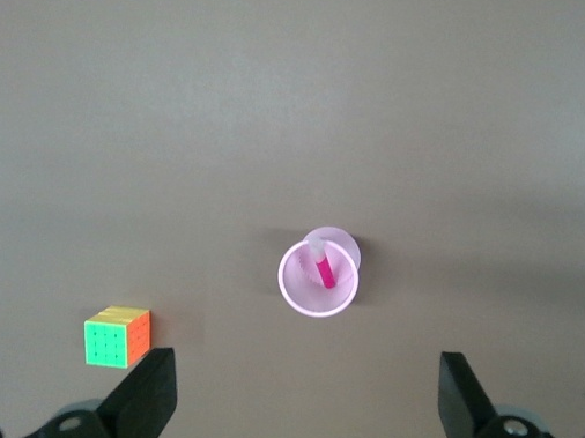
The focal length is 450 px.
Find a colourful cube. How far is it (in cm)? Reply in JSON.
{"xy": [117, 336], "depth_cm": 58.3}
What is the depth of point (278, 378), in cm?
63.1
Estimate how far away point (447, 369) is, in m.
0.139
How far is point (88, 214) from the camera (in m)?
0.628
